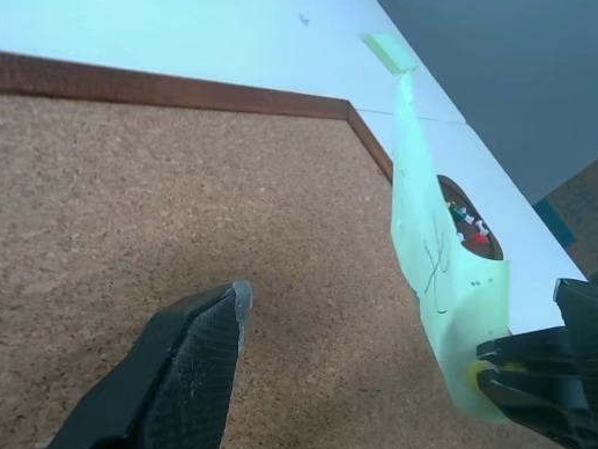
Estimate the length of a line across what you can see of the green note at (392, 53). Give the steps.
Physical size ≈ 5.2 cm
Opposite edges: (376, 34), (407, 70)
Apparent size = √((407 - 376)² + (70 - 34)²) = 48 px
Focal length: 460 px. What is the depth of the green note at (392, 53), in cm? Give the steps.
Depth = focal length · physical size / apparent size = 460 · 5.2 / 48 = 49.8 cm
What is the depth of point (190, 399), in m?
0.072
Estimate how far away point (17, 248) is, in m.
0.122
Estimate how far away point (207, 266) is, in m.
0.161
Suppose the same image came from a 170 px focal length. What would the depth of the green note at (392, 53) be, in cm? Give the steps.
Depth = focal length · physical size / apparent size = 170 · 5.2 / 48 = 18.4 cm
